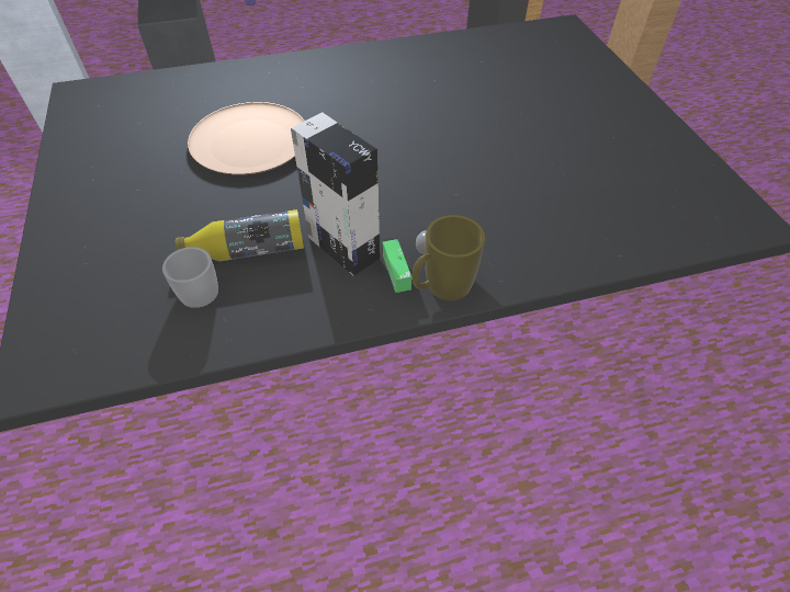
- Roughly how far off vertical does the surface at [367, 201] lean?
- 0 degrees
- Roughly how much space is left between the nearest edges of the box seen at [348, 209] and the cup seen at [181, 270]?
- 15.8 cm
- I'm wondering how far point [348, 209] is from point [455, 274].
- 17.2 cm
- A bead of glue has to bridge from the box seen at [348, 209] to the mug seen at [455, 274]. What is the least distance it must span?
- 7.8 cm
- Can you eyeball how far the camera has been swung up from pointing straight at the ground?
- 38 degrees
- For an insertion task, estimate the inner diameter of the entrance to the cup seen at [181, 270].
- 5.9 cm
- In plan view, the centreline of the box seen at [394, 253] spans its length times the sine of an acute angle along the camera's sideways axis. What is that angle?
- 15 degrees
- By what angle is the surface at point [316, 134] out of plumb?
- 90 degrees
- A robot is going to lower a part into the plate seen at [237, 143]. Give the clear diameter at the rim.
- 22.0 cm
